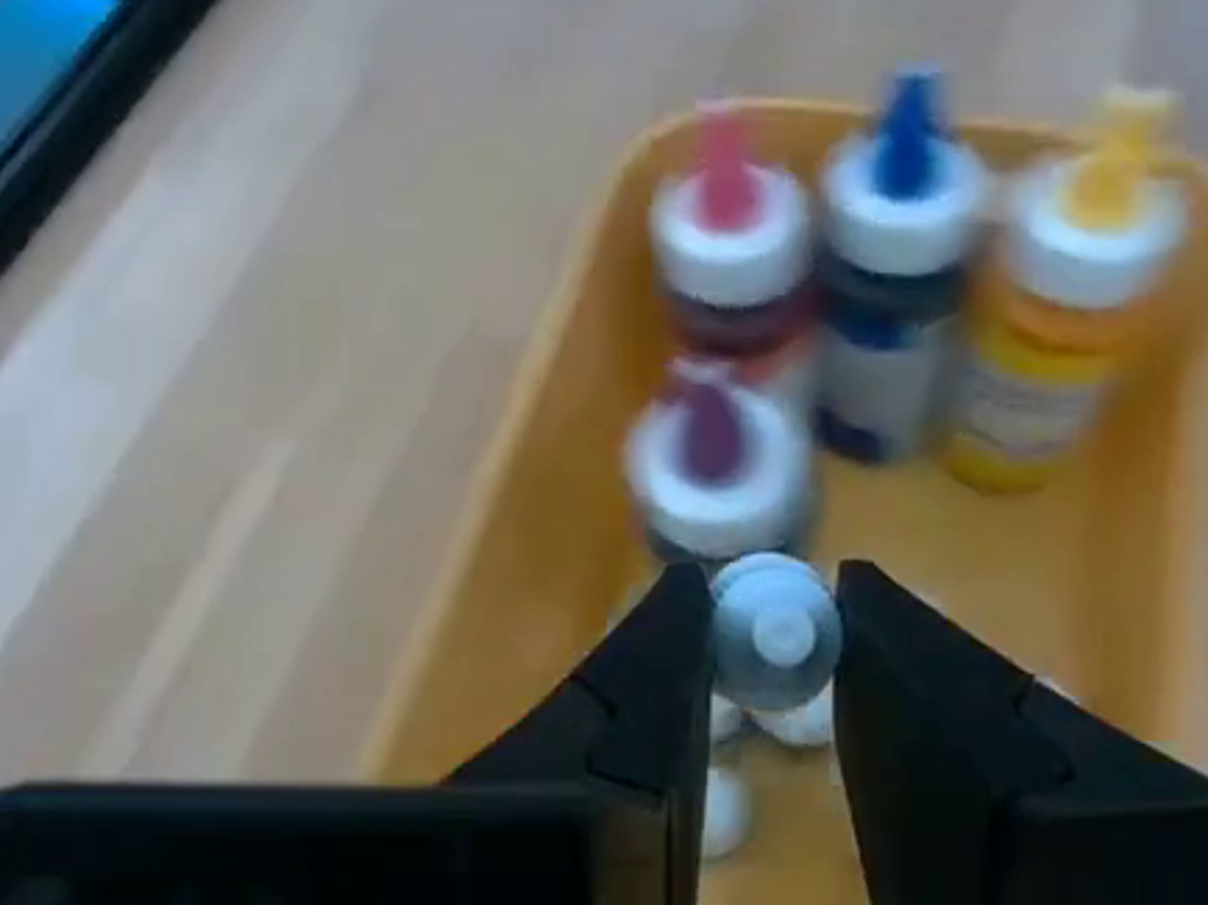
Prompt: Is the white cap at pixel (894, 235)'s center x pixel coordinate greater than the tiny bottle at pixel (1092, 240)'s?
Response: No.

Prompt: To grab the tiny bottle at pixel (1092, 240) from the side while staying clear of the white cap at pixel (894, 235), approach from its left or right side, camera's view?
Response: Right.

